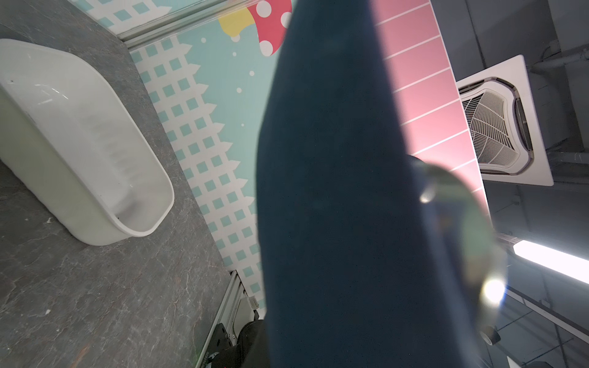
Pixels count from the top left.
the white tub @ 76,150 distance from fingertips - 40.4 centimeters
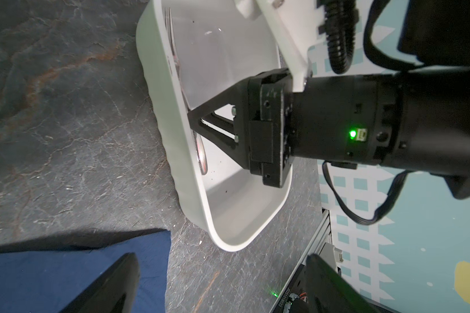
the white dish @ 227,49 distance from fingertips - 25.0 centimeters
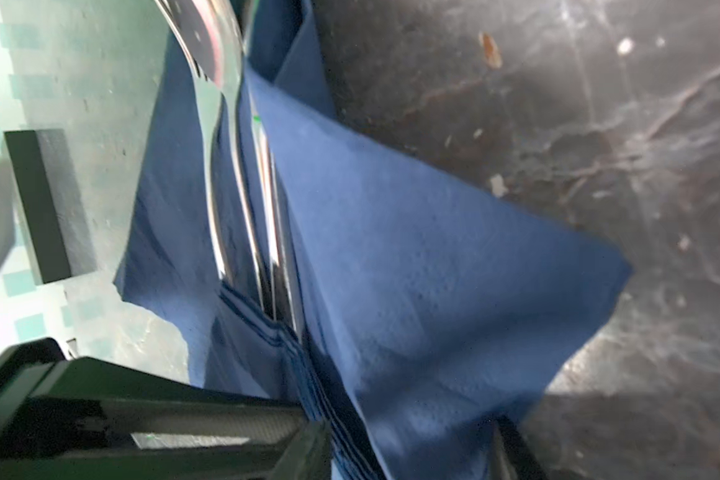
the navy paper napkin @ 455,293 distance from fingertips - 3.6 centimeters
